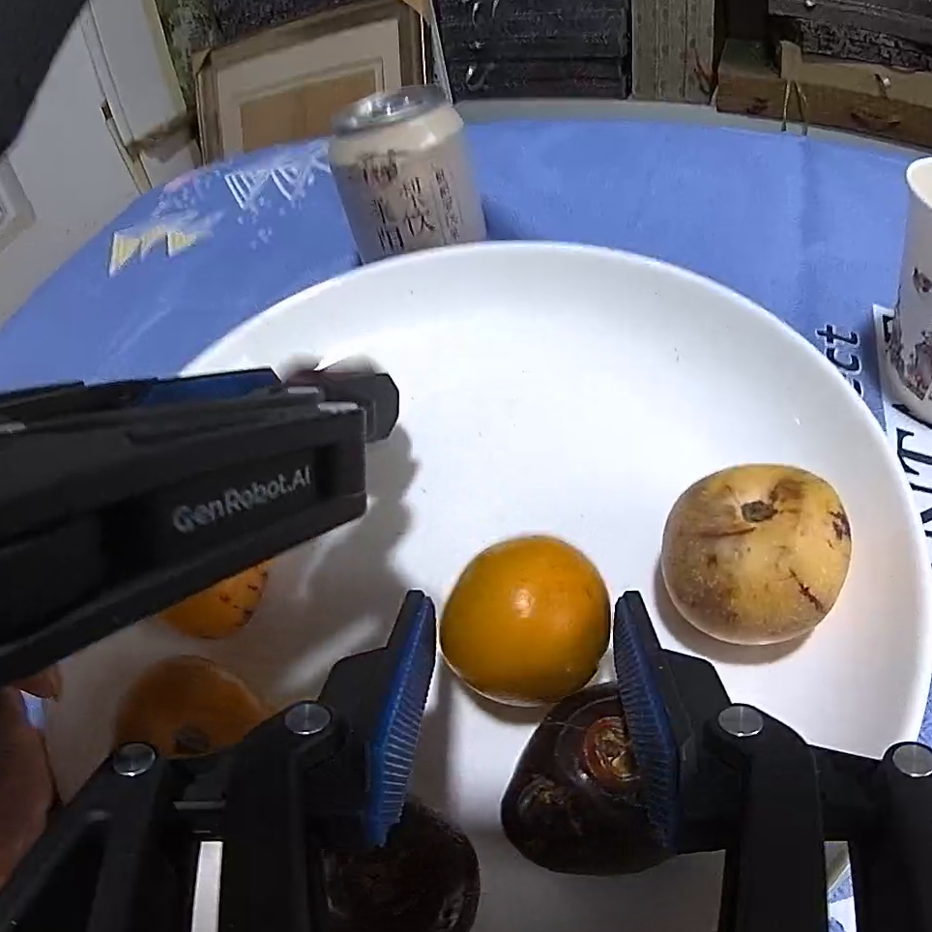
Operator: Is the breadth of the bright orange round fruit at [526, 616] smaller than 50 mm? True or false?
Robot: True
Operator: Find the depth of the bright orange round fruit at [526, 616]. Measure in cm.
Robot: 10.9 cm
